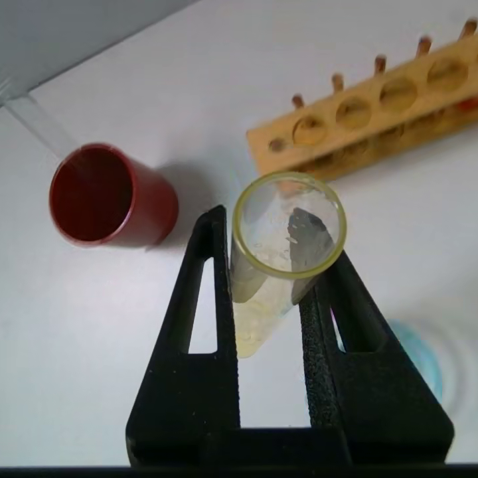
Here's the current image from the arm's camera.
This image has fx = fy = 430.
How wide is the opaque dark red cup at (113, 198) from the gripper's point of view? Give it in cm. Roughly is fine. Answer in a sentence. The width of the opaque dark red cup at (113, 198) is 8 centimeters.
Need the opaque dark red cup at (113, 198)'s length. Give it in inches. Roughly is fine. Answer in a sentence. The true length of the opaque dark red cup at (113, 198), not its pixel size, is 4 inches.
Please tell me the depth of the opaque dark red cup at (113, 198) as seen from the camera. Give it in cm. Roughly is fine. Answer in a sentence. The range from the camera to the opaque dark red cup at (113, 198) is 40 centimeters.
